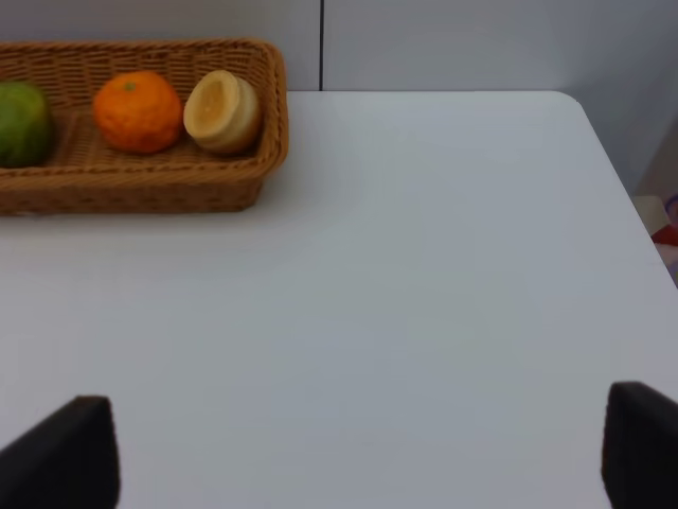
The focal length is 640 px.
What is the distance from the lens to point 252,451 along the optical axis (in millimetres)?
401

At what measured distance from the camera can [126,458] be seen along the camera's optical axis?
0.40 metres

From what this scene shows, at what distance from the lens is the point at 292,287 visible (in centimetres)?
49.7

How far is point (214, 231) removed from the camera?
1.767ft

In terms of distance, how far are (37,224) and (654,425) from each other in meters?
0.53

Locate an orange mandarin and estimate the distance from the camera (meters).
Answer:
(139,109), 0.547 meters

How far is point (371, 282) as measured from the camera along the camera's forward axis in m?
0.50

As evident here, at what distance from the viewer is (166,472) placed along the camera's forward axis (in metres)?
0.39

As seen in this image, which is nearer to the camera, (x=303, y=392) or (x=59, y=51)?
(x=303, y=392)

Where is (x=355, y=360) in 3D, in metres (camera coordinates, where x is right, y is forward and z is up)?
(0.013, 0.450, -0.071)

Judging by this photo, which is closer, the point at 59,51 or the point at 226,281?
the point at 226,281

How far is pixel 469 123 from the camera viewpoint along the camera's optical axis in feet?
2.16

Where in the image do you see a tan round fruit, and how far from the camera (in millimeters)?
(222, 109), 548 millimeters

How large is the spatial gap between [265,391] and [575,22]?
0.48m

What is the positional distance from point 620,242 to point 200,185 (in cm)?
34.7

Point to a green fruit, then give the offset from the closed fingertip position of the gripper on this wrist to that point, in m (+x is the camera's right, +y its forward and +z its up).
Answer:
[21, 123], offset (-0.262, 0.407, 0.141)

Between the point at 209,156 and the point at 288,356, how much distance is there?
0.22m

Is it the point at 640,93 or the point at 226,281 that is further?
the point at 640,93

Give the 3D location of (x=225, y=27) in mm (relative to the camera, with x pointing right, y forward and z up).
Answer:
(-110, 629, 227)

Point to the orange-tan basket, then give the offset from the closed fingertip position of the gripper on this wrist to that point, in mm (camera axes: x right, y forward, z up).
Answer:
(139, 189), offset (-162, 391, 86)

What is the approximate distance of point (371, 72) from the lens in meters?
0.68
